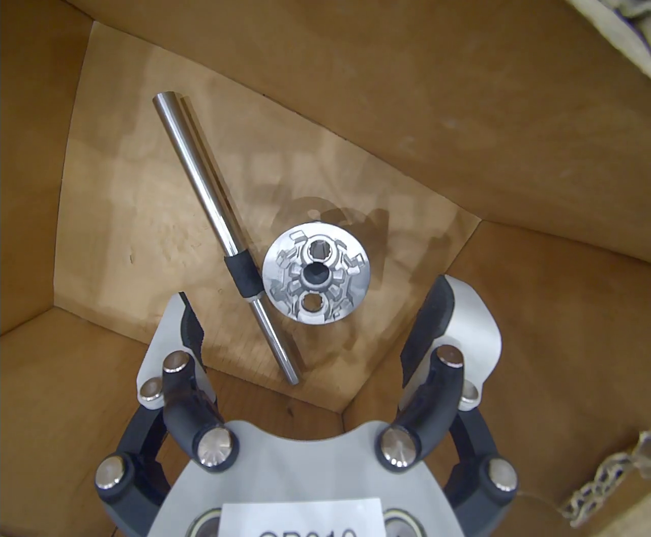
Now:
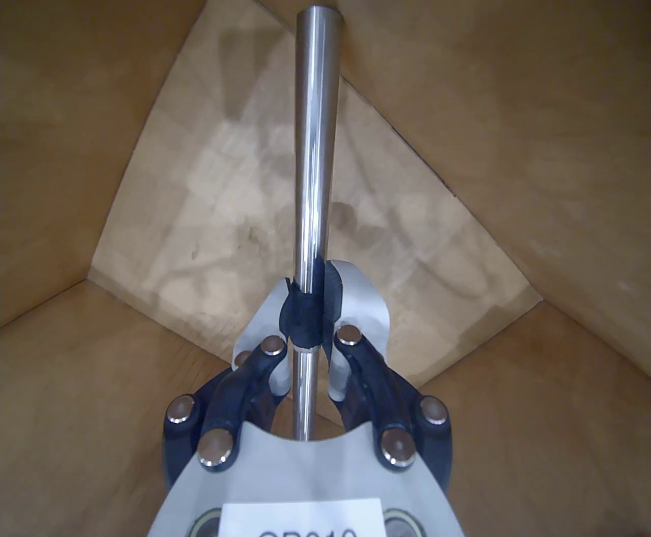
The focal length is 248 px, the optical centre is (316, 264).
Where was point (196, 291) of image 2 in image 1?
[143, 295]
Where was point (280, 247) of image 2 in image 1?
[203, 231]
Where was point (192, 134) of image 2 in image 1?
[102, 150]
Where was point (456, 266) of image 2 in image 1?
[374, 207]
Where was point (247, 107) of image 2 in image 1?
[138, 114]
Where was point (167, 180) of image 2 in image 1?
[92, 196]
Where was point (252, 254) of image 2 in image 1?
[180, 245]
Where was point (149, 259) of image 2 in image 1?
[96, 273]
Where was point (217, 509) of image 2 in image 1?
on the gripper
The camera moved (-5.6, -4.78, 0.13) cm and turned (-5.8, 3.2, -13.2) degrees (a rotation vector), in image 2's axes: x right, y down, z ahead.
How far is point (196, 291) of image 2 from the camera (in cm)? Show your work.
In image 1: (143, 295)
Lens distortion: small
With the camera's turn undone = (143, 295) rotated by (5.8, -3.2, 13.2) degrees = (122, 227)
Disparity in x = 122 - 196 = -74 px
Pixels from centre = 122 - 316 = -194 px
Depth = (focal length × move right - pixels from centre × move ahead) / disparity = (248 × (-5.6) - (-194) × 0.13) / (-74) = (-1388.8 - (-25.22)) / (-74) = -1363.58 / (-74) = 18.4 cm
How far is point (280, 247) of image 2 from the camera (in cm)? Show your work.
In image 1: (203, 231)
Lens distortion: small
With the camera's turn undone = (203, 231) rotated by (5.8, -3.2, 13.2) degrees = (197, 176)
Disparity in x = 197 - 280 = -83 px
Pixels from centre = 197 - 316 = -119 px
Depth = (focal length × move right - pixels from centre × move ahead) / disparity = (248 × (-5.6) - (-119) × 0.13) / (-83) = (-1388.8 - (-15.47)) / (-83) = -1373.33 / (-83) = 16.5 cm
